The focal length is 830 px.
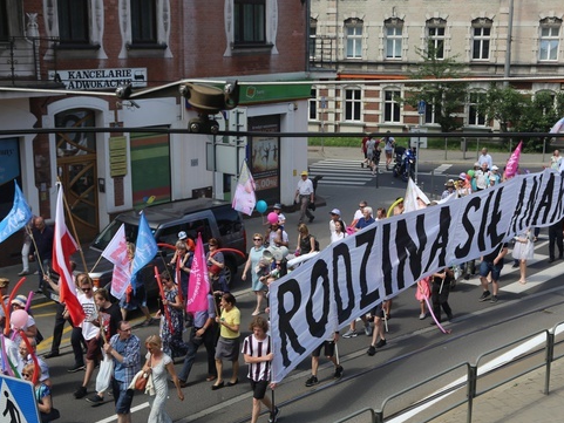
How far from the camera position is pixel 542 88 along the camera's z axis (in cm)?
4219

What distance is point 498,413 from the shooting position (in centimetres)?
1060

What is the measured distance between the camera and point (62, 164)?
20207mm

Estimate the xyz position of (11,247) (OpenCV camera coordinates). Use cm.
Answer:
(-621, 83, 1906)

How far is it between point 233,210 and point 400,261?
23.0 ft

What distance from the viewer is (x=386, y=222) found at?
11.0 metres

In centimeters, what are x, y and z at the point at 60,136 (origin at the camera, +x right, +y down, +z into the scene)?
(-536, -181, 2012)

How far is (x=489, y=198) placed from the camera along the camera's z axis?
12.7 metres

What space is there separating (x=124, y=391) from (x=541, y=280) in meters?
10.5

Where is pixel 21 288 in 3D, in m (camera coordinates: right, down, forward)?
(-5.47, 1.63, 17.44)

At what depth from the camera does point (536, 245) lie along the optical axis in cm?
2060

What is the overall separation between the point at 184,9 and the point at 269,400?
14151 millimetres

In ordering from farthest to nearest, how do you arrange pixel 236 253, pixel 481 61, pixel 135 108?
pixel 481 61 > pixel 135 108 > pixel 236 253

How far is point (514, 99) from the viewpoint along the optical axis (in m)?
40.5

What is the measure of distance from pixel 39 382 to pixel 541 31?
1508 inches

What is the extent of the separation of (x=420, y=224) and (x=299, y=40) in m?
15.7

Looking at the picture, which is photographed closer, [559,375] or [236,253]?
[559,375]

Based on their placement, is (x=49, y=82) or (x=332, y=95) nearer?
(x=49, y=82)

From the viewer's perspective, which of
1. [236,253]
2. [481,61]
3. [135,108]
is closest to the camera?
[236,253]

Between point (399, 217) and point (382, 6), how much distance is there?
35.8 meters

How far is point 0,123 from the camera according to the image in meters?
18.4

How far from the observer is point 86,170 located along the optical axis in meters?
20.7

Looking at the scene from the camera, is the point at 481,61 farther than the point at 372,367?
Yes
